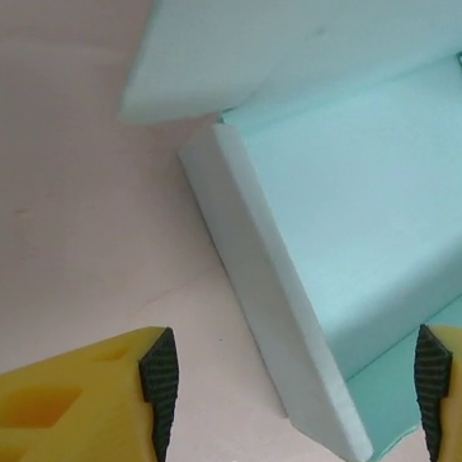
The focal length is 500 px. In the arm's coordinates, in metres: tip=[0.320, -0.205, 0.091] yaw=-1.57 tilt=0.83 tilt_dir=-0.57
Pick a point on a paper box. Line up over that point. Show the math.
Paper box: at (394, 173)
Where the gripper would land: (177, 323)
Error right in the picture: about 0.089 m
Error up in the picture: about 0.056 m
Picture right, in the arm's axes = (cos(yaw), sin(yaw)) = (cos(-1.57), sin(-1.57)) = (0.001, -1.000)
Picture up, in the arm's axes = (-sin(yaw), cos(yaw)) = (1.000, 0.001)
Move = error right * picture right + error up * picture up = 0.089 * (0.001, -1.000) + 0.056 * (1.000, 0.001) = (0.056, -0.089) m
New position = tip + move = (0.320, -0.205) + (0.056, -0.089) = (0.376, -0.294) m
Length of the move = sqrt(0.056^2 + (-0.089)^2) = 0.105 m
Lined up before moving (within 0.02 m)? 0.105 >= 0.02, so no
